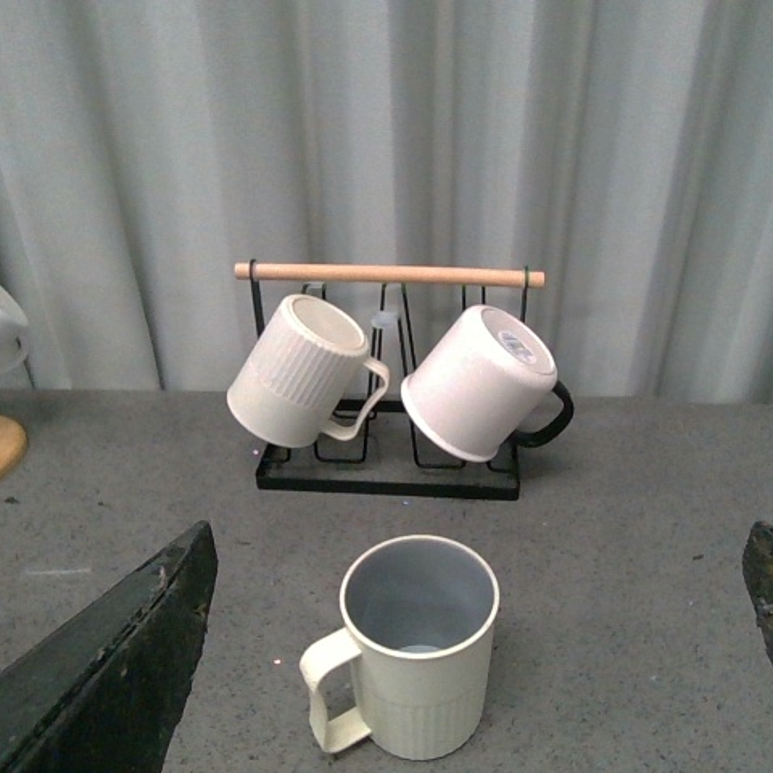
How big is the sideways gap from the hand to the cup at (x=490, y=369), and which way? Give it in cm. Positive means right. 4.4
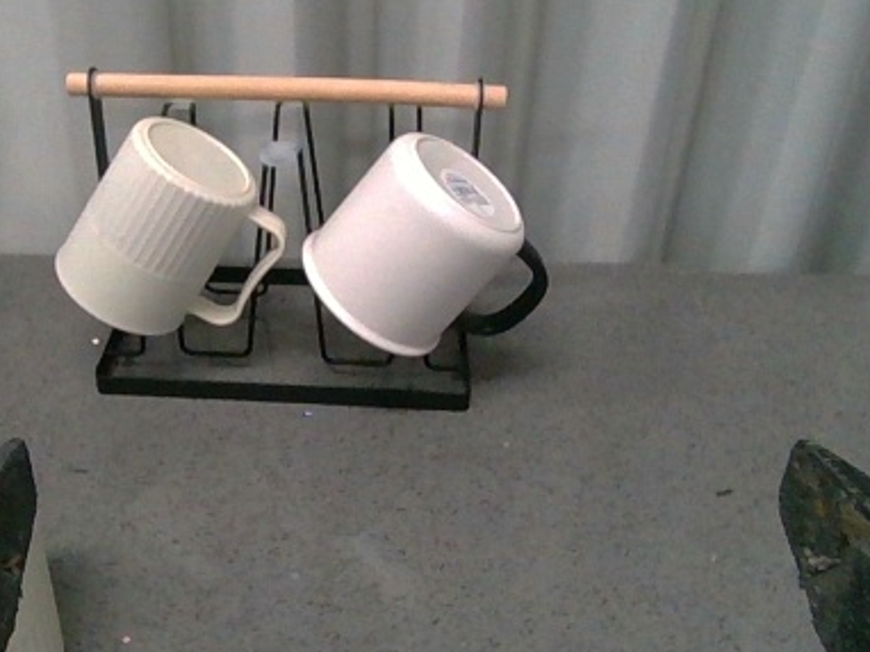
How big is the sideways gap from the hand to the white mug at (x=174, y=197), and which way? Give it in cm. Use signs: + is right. -8.1
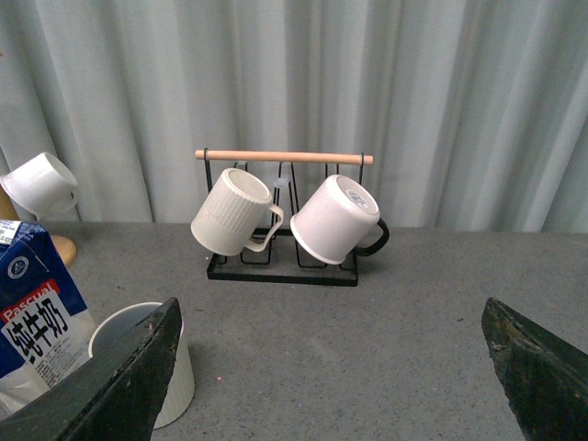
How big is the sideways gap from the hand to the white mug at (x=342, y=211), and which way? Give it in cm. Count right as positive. 4.9
